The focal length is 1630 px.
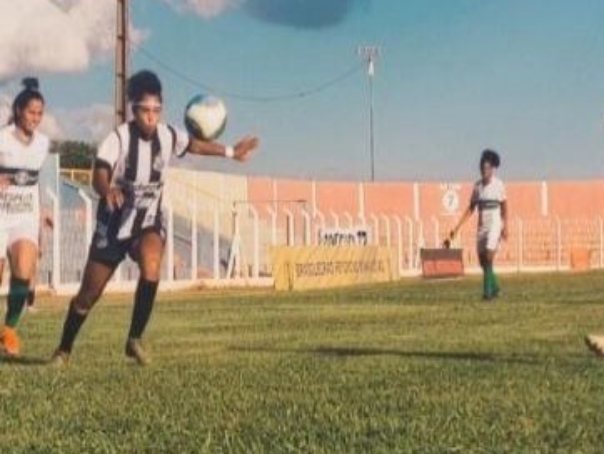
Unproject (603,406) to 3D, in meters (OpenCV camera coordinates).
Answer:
(1.42, 0.84, 7.69)

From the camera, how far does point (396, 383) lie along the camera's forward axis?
9250mm

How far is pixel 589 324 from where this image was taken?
51.9 ft

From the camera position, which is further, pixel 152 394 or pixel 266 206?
pixel 266 206

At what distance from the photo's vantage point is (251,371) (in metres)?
10.4

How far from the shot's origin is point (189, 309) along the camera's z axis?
78.6 ft

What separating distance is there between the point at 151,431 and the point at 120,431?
0.13 meters

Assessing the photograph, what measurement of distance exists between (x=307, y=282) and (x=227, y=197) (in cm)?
3273

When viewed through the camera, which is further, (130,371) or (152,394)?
(130,371)

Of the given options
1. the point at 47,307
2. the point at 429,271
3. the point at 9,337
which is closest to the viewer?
the point at 9,337

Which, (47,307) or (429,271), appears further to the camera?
(429,271)

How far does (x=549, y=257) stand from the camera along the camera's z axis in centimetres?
7110

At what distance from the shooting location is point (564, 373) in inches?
381

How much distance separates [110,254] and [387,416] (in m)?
4.35

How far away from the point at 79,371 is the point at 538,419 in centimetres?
439

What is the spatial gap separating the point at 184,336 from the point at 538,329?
3.37m

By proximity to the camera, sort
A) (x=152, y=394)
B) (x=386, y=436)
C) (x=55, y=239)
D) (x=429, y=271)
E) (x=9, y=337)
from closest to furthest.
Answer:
(x=386, y=436), (x=152, y=394), (x=9, y=337), (x=55, y=239), (x=429, y=271)

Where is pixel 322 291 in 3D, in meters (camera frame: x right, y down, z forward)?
(0.42, 1.29, 32.87)

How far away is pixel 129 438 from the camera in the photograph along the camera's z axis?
274 inches

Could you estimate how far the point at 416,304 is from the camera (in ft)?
74.4

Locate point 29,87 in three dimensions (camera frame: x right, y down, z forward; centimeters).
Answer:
(-212, -108, 1266)

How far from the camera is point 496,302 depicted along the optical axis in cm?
2254

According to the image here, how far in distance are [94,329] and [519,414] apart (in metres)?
10.4
